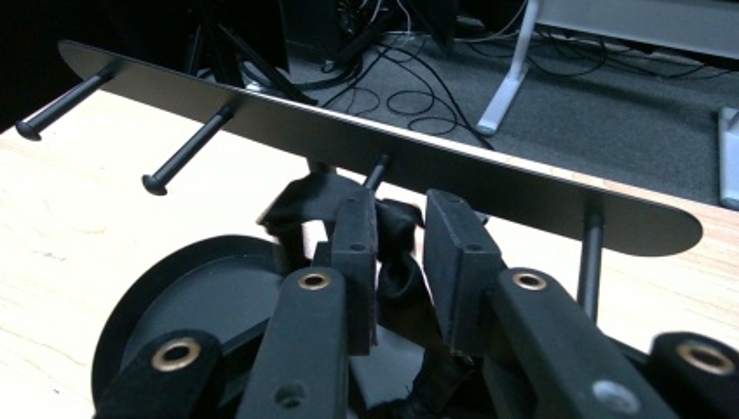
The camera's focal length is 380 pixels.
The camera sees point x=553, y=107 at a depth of 142 centimetres.
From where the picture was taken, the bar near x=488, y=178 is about 12 centimetres away.
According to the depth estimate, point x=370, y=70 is 165 centimetres from the camera.
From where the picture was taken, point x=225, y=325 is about 29 centimetres away.
